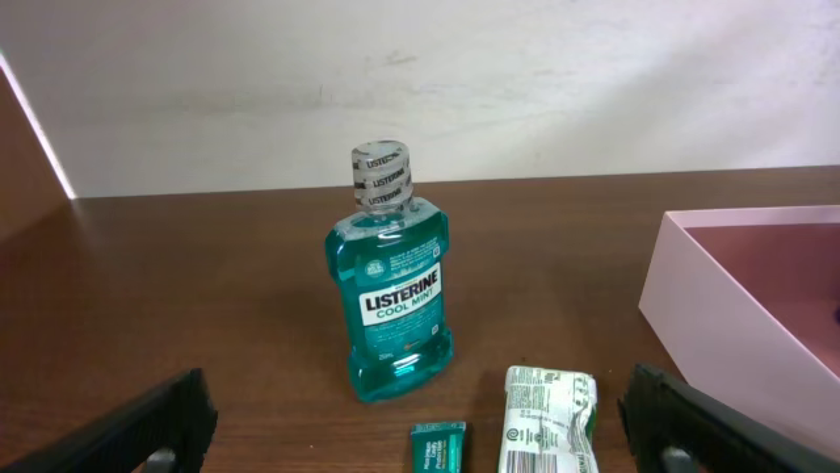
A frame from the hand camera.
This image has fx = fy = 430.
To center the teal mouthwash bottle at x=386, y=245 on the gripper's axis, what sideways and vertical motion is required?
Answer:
left by 1.9 cm, down by 3.6 cm
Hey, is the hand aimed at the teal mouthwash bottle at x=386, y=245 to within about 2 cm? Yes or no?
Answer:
no
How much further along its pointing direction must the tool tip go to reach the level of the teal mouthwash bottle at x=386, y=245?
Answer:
14.1 cm
